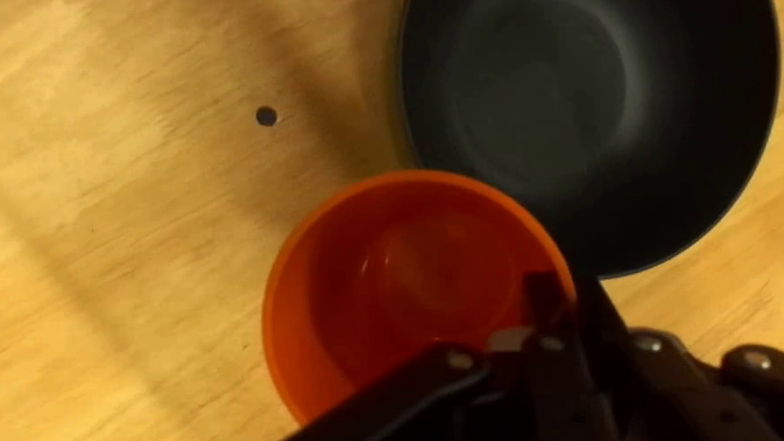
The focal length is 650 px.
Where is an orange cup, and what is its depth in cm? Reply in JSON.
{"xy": [404, 264], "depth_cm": 21.0}
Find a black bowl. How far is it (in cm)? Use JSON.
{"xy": [589, 54], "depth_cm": 32.5}
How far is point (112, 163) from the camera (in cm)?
28.7
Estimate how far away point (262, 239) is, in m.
0.305
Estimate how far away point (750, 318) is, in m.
0.373
